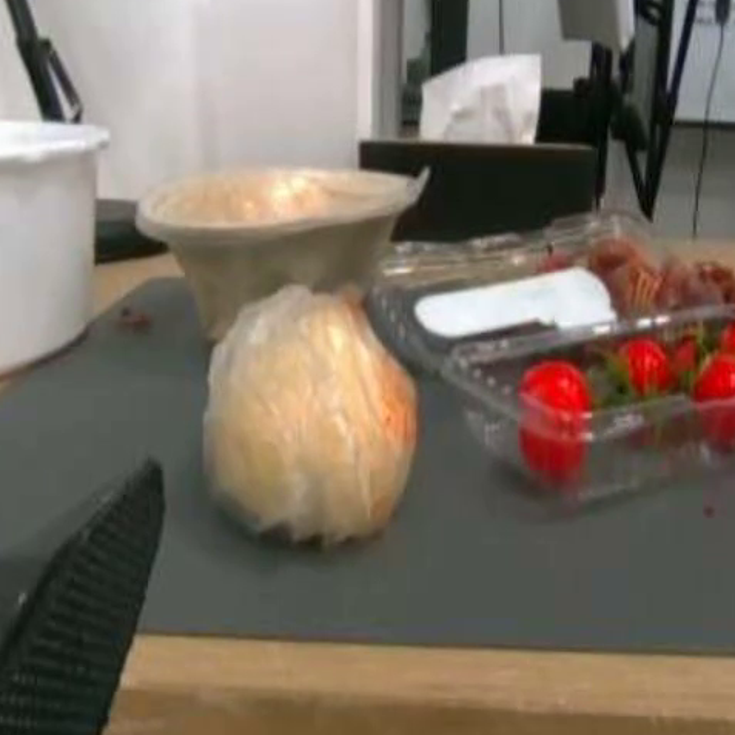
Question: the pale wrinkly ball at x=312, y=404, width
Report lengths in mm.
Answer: Around 74 mm.

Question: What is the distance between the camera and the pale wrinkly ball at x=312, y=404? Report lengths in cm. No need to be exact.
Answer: Around 25 cm.

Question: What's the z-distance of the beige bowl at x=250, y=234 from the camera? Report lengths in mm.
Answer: Around 379 mm.

